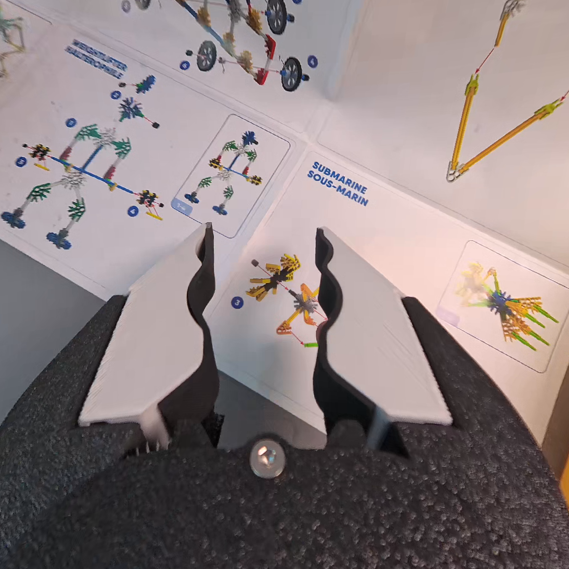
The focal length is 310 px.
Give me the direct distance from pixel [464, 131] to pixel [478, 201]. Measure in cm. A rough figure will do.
4 cm
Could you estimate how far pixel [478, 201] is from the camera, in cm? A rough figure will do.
18 cm
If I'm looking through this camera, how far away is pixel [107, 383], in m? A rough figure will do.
0.07 m
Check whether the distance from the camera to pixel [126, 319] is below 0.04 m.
no
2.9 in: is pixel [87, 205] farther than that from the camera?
yes
